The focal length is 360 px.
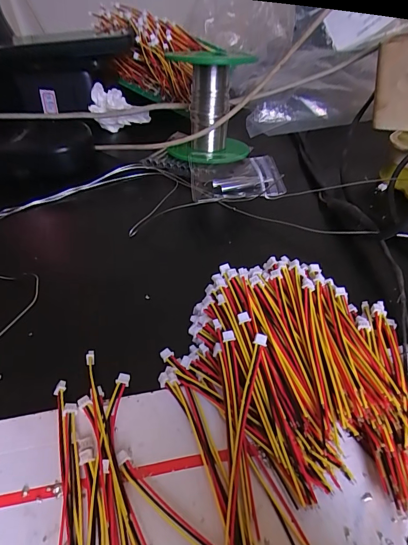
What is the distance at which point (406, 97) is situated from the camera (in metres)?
0.237

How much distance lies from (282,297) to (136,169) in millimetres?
172

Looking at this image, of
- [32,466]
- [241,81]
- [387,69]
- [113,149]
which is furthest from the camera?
[241,81]

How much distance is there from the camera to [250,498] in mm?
123

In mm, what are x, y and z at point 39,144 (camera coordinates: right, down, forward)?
(-125, -98, 275)

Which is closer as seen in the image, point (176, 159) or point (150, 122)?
point (176, 159)

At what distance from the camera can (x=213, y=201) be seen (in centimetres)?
25.8

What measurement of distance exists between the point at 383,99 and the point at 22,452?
292 mm

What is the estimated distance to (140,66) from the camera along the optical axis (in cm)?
33.0

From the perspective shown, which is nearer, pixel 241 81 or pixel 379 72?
pixel 379 72

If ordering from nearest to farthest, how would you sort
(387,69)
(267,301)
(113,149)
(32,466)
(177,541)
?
(177,541)
(32,466)
(267,301)
(387,69)
(113,149)

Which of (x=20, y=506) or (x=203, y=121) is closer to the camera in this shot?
(x=20, y=506)

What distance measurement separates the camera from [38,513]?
12.4cm

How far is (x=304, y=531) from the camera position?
11.7cm

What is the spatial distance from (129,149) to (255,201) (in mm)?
124

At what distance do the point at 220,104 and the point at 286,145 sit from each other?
0.075 metres

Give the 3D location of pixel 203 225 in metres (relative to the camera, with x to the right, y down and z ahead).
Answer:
(0.000, -0.038, 0.298)

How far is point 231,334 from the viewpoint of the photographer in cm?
15.5

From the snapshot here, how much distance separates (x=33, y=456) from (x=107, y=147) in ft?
0.820

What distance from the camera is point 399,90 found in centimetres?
23.7

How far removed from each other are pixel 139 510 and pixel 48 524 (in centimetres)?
3.1

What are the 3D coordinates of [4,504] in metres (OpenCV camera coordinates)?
(-0.070, 0.081, 0.127)

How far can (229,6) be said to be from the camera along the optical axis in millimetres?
384
